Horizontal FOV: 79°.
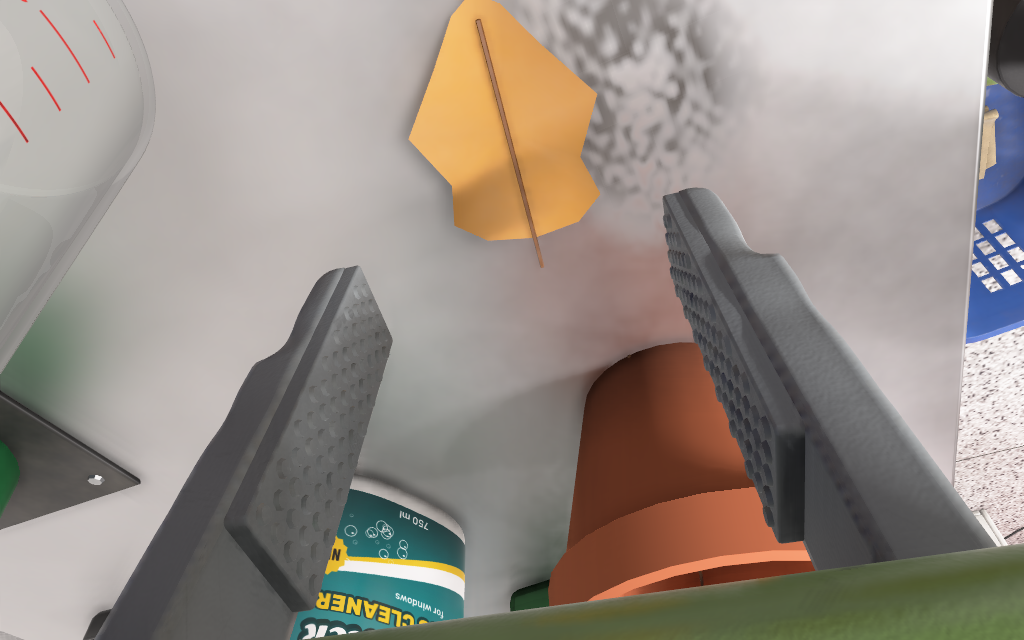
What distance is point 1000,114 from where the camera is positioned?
115.3cm

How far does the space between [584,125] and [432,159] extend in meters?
0.048

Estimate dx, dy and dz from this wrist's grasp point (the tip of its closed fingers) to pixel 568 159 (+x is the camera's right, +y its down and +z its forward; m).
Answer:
(0.017, -0.037, 0.052)

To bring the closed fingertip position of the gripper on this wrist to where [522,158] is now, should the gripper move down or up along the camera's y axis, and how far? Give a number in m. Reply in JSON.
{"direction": "up", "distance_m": 0.039}

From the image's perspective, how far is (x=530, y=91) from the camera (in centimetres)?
18.5

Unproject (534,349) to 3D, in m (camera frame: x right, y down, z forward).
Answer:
(0.010, 0.013, 0.266)

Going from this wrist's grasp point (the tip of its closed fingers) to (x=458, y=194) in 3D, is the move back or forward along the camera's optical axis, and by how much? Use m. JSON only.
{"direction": "forward", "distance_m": 0.059}

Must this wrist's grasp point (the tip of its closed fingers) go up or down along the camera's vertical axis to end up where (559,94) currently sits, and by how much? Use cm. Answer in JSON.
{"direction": "up", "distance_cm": 5.2}

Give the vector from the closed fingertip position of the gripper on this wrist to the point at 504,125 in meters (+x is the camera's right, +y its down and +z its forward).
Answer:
(-0.004, -0.046, 0.048)

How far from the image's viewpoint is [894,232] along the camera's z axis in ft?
0.750

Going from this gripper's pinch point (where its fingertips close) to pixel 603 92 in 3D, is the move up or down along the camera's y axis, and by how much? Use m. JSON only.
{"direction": "up", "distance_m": 0.055}

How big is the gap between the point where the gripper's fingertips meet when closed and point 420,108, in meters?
0.068

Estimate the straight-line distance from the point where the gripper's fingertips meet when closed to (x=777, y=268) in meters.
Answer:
0.064

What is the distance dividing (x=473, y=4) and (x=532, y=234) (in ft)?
0.256

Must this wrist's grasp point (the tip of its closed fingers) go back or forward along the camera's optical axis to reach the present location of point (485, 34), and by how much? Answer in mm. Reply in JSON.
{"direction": "forward", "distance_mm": 31}

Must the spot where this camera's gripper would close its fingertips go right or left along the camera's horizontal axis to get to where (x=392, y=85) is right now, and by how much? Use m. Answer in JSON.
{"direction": "left", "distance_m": 0.037}

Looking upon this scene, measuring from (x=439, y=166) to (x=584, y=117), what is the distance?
0.047 metres

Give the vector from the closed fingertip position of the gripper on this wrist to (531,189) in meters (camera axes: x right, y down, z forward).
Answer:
(0.005, -0.030, 0.065)

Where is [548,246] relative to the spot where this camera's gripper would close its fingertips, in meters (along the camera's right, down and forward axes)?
(0.012, -0.013, 0.083)

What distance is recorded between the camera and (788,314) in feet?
0.284
